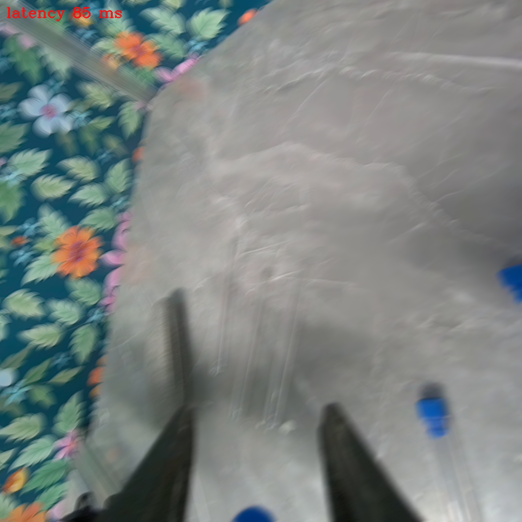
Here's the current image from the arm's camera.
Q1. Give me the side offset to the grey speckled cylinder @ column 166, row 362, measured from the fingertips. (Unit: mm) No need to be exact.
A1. It's 110 mm to the left.

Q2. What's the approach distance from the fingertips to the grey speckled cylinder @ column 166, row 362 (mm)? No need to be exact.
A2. 222 mm or so.

